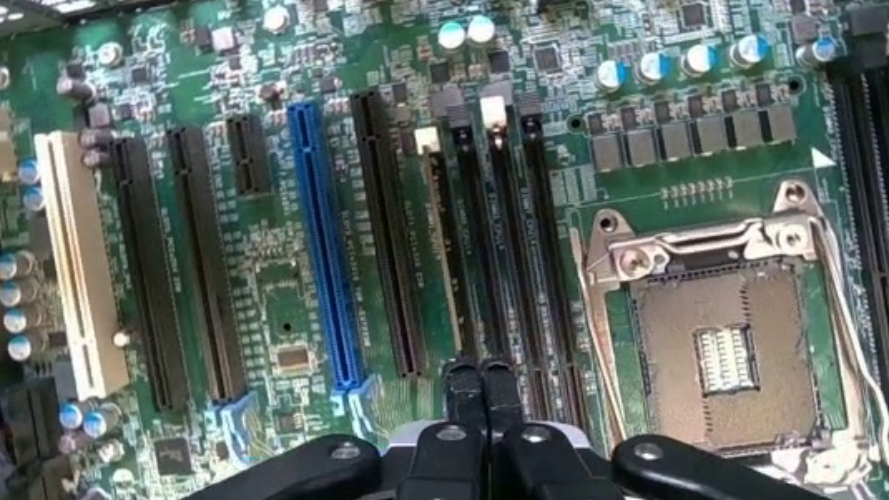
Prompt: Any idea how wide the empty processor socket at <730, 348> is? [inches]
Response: 1.9 in.

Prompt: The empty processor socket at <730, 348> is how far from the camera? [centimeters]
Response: 19.8 cm.

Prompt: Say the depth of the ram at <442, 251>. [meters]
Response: 0.205 m.

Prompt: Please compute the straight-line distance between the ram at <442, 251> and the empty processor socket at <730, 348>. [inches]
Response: 3.6 in.

